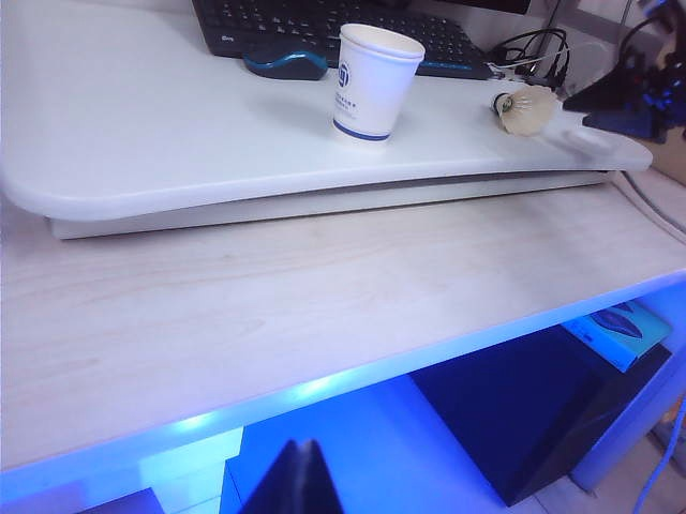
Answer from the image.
Query: Q: in the gripper's own frame, how should the end effector translate to align with the white paper cup, in mm?
Result: For a straight-on approach to the white paper cup, shift the end effector 28 millimeters to the right and 30 millimeters up.
Query: What distance along the pointing axis separates the jaws from the white paper cup, in mm?
Result: The gripper's remaining advance to be level with the white paper cup is 353 millimeters.
